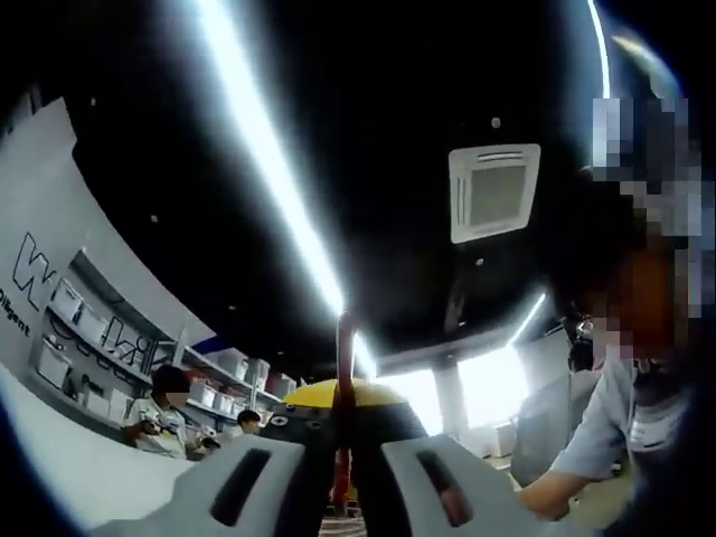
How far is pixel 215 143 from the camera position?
1452mm

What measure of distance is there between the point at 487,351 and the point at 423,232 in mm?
4203

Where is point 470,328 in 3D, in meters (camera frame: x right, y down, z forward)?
(2.114, 1.015, 3.707)

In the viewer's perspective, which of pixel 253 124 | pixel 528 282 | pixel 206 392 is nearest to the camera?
pixel 253 124

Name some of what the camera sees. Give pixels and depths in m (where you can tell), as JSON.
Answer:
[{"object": "coffee pouch", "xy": [345, 347]}, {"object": "light strip", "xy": [269, 157], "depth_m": 1.470}, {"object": "grey shirt", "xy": [610, 425]}, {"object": "ceiling vent", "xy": [493, 190], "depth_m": 1.682}]

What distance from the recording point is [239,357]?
349.1 cm

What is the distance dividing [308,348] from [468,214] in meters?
3.262

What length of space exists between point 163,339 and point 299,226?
2.020m

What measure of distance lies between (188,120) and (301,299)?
7.763 feet

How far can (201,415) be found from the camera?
228.4 cm

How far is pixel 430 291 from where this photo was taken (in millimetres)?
2891

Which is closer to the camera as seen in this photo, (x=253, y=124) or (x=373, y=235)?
(x=253, y=124)

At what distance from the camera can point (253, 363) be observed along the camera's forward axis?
3334mm

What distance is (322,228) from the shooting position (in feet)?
7.078

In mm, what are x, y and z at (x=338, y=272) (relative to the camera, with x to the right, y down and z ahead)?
(-141, 15, 2603)

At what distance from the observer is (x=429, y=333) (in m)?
3.748

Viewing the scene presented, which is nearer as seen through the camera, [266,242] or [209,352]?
[266,242]

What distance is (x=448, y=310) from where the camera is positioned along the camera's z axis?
3247 millimetres
